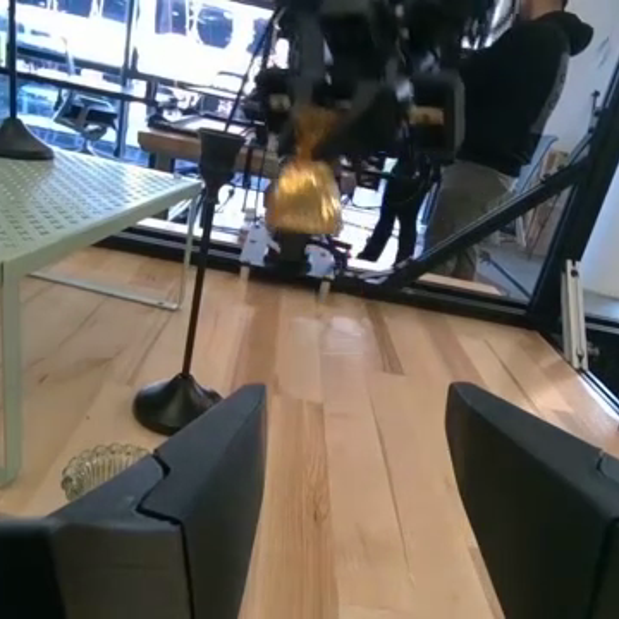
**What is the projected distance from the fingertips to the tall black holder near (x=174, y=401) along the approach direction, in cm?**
approximately 28.2 centimetres

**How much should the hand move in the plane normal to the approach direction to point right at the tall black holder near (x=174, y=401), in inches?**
left 4.5 inches, down 6.0 inches

